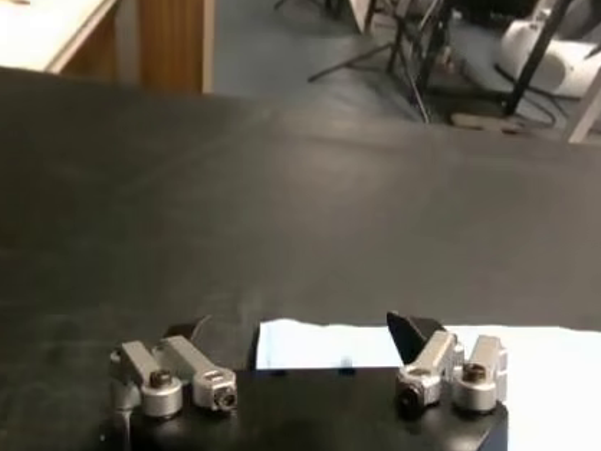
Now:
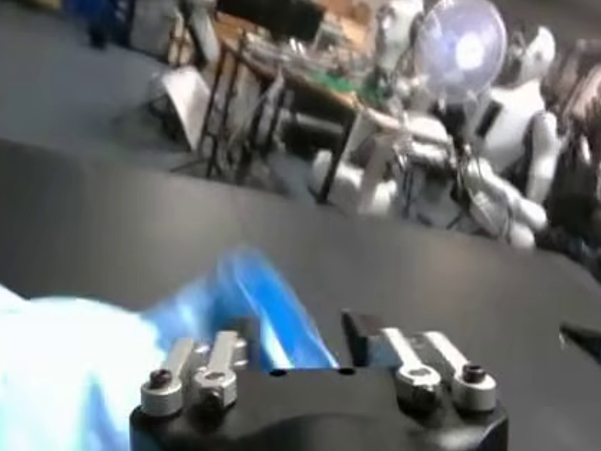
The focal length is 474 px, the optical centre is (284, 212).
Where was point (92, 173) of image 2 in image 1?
[451, 153]
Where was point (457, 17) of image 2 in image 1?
out of view
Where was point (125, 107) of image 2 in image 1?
out of view
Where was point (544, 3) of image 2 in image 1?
out of view
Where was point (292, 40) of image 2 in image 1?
out of view
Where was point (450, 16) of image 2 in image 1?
out of view
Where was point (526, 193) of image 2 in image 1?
out of view
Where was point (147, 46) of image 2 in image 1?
out of view
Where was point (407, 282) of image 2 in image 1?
out of view
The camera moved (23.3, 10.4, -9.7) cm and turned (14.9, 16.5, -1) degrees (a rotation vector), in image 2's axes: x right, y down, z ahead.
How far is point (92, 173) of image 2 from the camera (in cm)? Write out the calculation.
Same point in image 1: (451, 153)
Lens distortion: small
Without the rotation = (451, 153) rotated by (-14.9, -16.5, 1) degrees = (307, 279)
Parallax in x = 307 - 92 = 215 px
Pixels from centre = 307 - 284 = 23 px
Depth = (focal length * move right - pixels from centre * move ahead) / parallax = (474 * 23.3 - 23 * (-9.7)) / 215 = (11044.2 - (-223.1)) / 215 = 11267.3 / 215 = 52.4 cm
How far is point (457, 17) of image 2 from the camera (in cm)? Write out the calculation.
Same point in image 1: out of view, so can't triangulate
Depth by eye: about 154.5 cm
